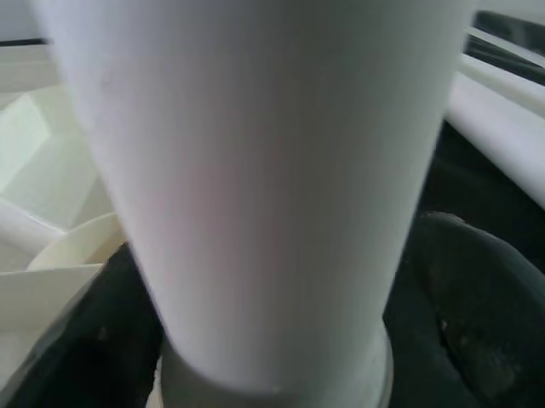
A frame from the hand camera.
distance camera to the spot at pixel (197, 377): 6.4cm
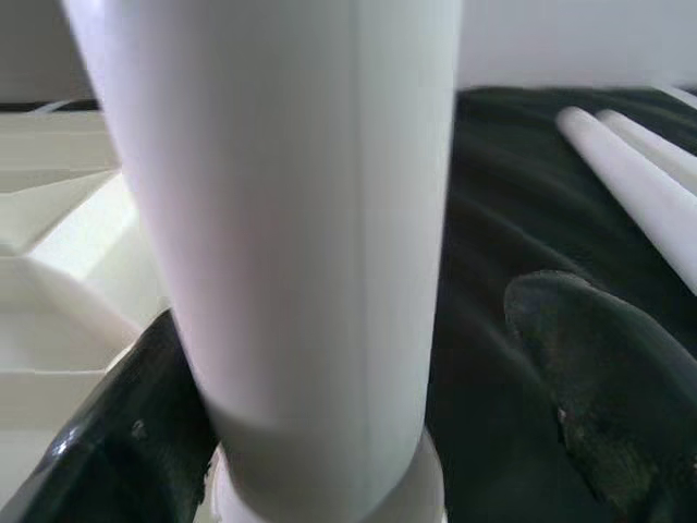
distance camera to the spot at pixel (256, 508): 7.2cm
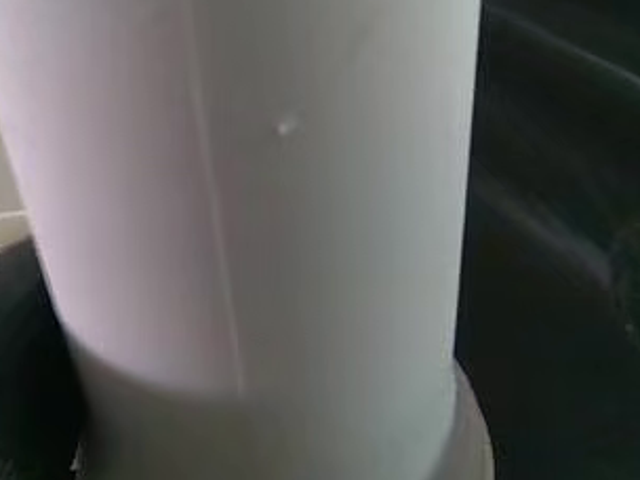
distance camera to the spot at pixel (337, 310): 6.6cm
